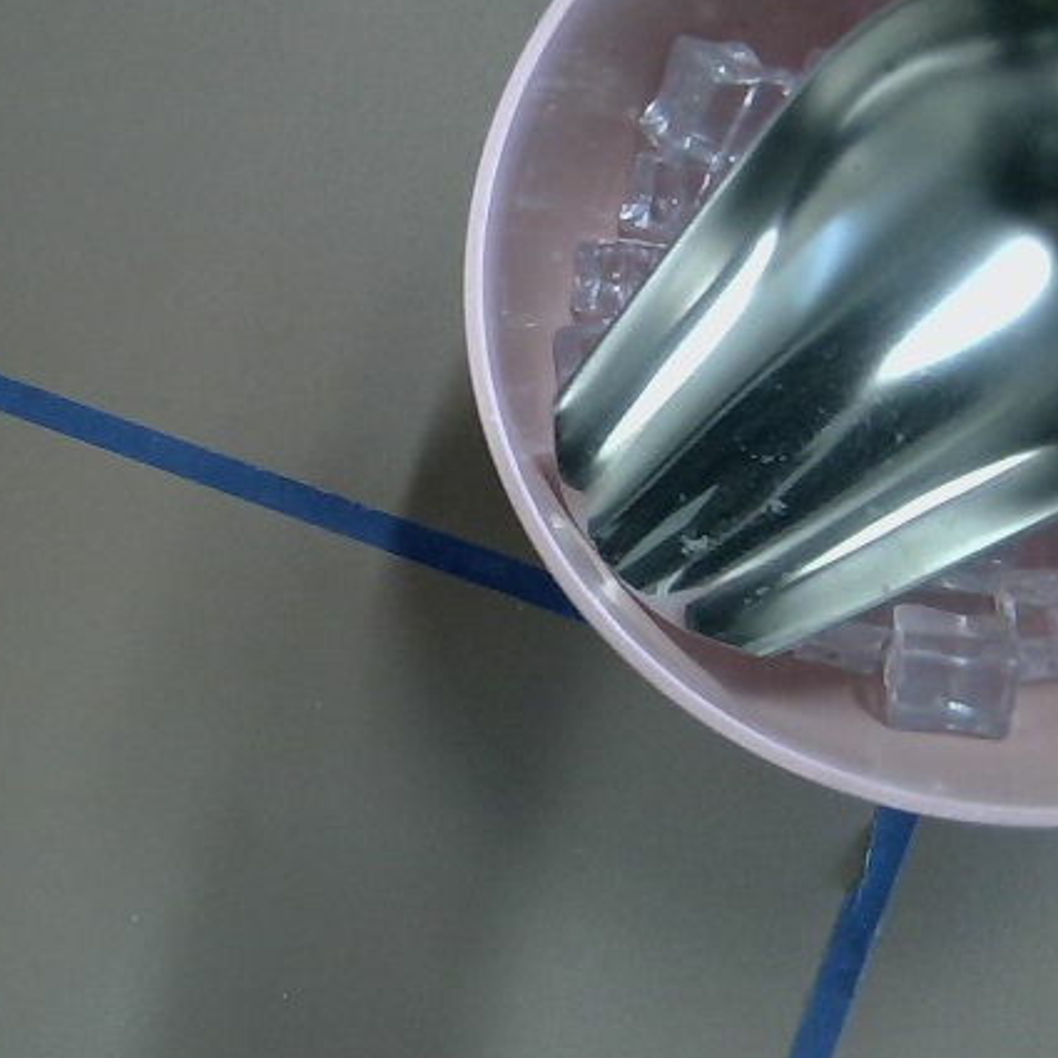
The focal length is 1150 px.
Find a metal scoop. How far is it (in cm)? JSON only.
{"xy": [887, 362], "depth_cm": 23.0}
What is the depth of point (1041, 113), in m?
0.219
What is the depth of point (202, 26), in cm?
33.5
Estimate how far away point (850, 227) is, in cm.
22.7
